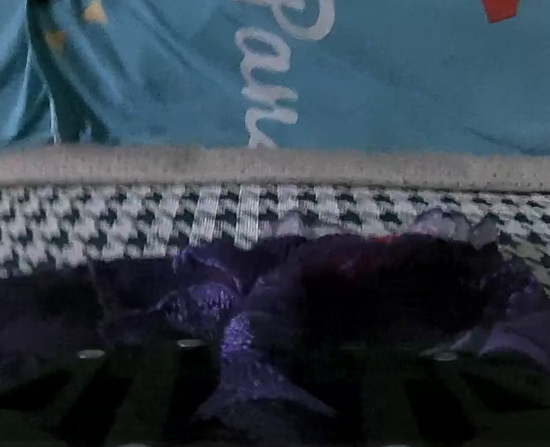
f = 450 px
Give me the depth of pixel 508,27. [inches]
11.5
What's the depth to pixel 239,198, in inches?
11.1
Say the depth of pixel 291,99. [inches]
12.0
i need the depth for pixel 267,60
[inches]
11.6
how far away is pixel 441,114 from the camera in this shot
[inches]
12.3
